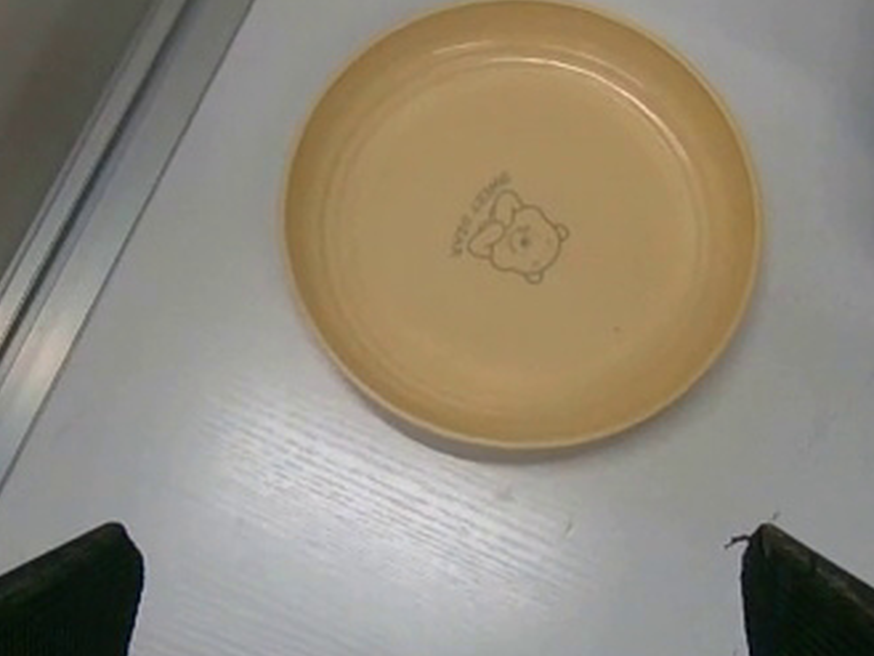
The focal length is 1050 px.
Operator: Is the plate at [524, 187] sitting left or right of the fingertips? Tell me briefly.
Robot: For the plate, it's right.
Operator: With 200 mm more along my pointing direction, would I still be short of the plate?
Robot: Yep.
